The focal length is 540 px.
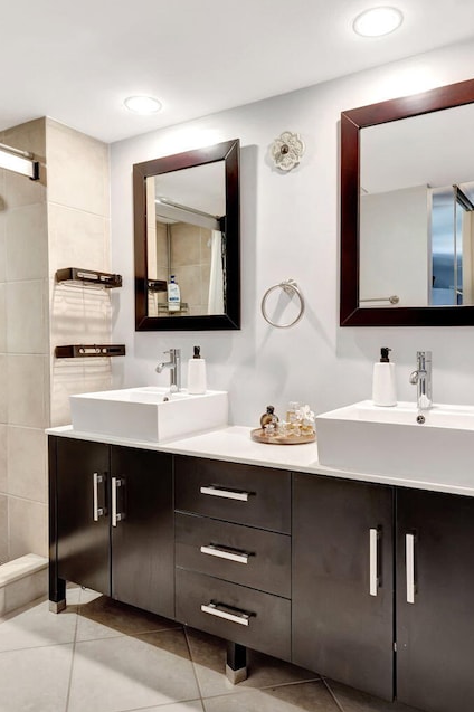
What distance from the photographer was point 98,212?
9.67 ft

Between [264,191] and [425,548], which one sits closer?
[425,548]

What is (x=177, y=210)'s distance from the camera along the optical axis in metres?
2.74

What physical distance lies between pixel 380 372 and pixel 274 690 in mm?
1212

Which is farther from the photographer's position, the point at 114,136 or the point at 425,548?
the point at 114,136

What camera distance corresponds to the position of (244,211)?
2530mm

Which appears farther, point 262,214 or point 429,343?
point 262,214

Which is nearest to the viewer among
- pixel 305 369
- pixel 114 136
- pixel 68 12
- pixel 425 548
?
pixel 425 548

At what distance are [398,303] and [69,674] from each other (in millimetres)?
1882

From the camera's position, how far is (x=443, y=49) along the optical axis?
6.73ft

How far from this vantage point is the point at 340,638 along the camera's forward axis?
1650 mm

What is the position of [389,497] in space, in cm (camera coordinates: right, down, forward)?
(45, 42, 158)

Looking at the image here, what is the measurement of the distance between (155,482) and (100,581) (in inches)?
23.3

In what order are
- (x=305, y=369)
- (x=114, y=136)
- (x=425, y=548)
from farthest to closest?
1. (x=114, y=136)
2. (x=305, y=369)
3. (x=425, y=548)

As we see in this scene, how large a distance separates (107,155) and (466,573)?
2.66m

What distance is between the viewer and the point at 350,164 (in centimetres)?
222

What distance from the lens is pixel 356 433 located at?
165 centimetres

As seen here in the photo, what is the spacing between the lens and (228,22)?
1941 millimetres

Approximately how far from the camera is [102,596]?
2.65 meters

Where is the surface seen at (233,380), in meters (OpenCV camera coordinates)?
(-0.02, 0.12, 2.56)

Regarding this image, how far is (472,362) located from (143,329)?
5.27 ft

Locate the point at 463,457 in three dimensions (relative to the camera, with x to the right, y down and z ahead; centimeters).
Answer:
(63, 28, 148)

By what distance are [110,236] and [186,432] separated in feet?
4.27
